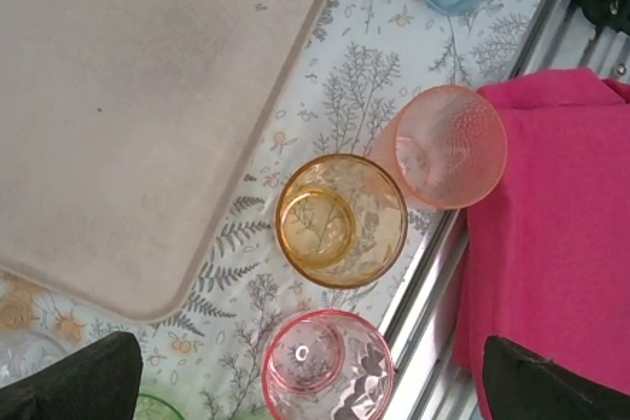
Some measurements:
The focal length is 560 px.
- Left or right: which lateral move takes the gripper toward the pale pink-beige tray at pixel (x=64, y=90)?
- Left.
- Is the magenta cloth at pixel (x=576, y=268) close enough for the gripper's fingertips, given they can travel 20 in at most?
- Yes.
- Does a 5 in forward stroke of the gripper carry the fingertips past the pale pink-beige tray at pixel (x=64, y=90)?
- No.
